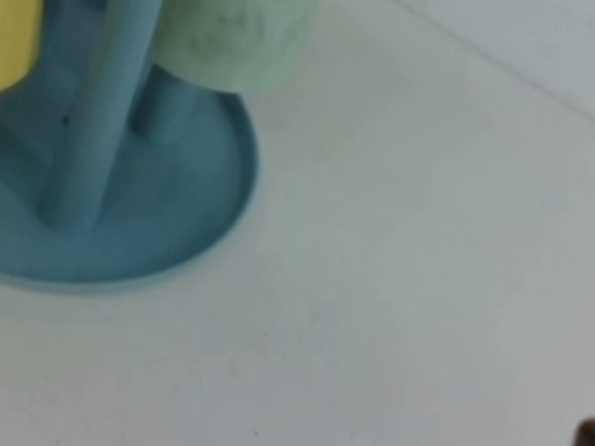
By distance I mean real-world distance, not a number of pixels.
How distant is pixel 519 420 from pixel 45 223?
0.209 metres

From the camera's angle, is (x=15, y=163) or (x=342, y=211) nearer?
(x=15, y=163)

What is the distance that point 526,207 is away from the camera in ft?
1.780

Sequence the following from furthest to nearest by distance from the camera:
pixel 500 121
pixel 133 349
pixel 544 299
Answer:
1. pixel 500 121
2. pixel 544 299
3. pixel 133 349

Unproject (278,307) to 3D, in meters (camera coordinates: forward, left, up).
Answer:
(0.440, 0.008, -0.035)

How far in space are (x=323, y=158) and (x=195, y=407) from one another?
161 mm

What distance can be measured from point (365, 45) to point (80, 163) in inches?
9.14

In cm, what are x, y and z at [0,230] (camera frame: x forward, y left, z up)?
(40.9, 11.5, -0.3)

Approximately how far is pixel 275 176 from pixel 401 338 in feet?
0.311

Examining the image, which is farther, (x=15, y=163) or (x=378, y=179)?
(x=378, y=179)

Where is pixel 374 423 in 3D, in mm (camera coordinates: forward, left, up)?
(420, -30, -78)

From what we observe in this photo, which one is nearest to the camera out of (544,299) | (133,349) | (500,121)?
(133,349)

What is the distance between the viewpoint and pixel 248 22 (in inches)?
15.96

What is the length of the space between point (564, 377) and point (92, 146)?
0.750 ft

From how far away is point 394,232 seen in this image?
1.625 feet

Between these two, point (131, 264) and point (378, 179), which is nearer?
point (131, 264)

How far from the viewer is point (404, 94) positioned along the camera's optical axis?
566 mm

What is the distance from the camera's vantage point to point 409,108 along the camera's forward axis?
0.560 metres

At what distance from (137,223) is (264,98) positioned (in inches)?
4.60

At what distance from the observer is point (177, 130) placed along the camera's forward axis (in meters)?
0.470

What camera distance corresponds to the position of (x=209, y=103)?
1.642 ft

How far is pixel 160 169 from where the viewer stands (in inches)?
18.20

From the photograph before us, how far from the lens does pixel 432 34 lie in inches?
24.11
